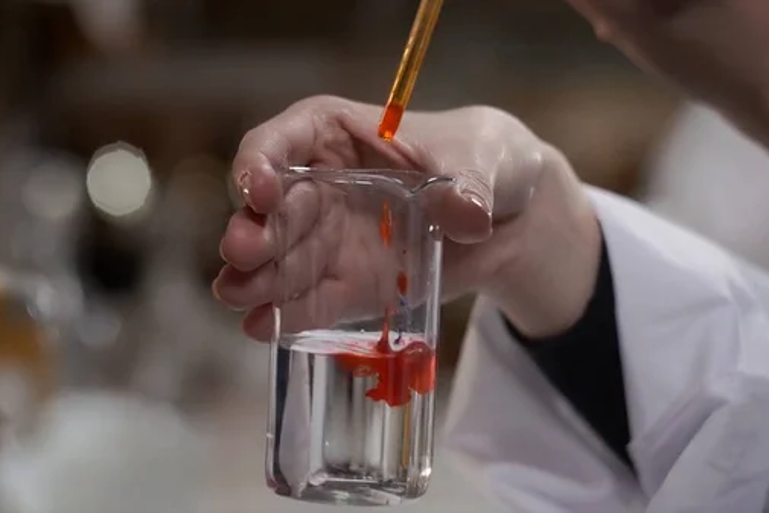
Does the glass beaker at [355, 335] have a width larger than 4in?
nope

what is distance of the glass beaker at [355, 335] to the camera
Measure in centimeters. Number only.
60.7

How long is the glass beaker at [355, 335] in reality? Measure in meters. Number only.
0.118

